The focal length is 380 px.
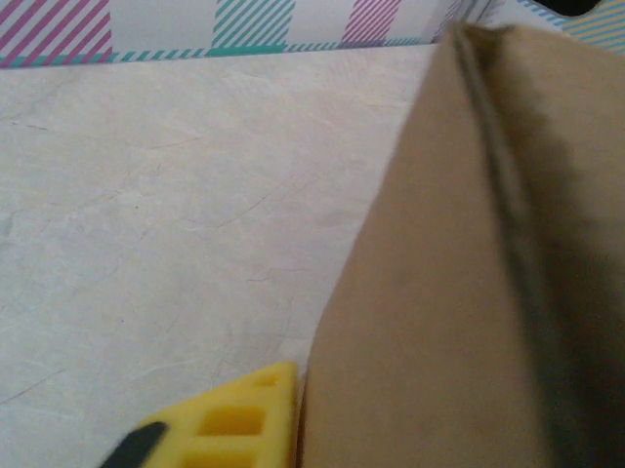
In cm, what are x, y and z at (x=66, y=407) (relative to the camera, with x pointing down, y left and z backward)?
(6.2, 8.7, -13.7)

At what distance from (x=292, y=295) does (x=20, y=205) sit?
13.8 centimetres

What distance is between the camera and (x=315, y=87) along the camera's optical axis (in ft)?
1.128

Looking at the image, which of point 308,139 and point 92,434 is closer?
point 92,434

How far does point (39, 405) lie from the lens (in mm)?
135

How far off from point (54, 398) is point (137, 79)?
0.709 ft

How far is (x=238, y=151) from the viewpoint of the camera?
255mm

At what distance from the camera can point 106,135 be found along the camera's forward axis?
22.6cm

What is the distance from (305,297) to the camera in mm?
200

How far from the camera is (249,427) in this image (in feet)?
0.234

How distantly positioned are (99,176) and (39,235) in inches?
1.81

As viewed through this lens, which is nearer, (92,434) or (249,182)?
(92,434)

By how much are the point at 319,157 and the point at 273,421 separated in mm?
233

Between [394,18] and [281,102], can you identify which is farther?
[394,18]

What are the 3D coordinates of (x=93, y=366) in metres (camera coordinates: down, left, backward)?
(0.051, 0.083, -0.148)

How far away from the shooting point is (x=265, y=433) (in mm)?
61

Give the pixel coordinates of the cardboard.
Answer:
(469,292)

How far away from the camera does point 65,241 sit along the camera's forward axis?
0.579ft
